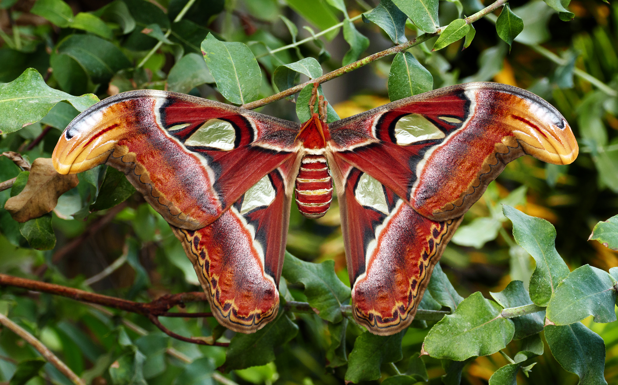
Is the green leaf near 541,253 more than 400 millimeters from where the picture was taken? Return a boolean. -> false
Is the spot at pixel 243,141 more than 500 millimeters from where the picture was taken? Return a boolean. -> false
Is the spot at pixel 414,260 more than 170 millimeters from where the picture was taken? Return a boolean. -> true
